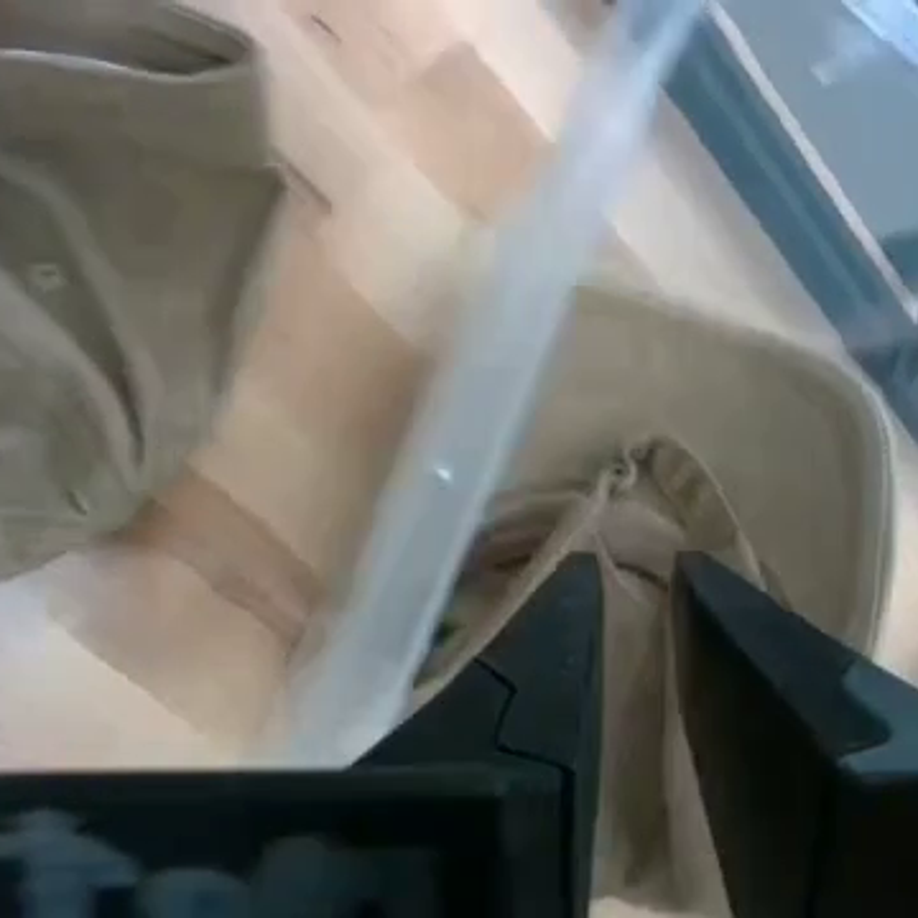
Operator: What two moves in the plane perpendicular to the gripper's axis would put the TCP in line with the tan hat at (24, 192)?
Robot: left 0.164 metres, up 0.045 metres
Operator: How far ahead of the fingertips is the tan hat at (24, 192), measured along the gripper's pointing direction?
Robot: 0.144 metres
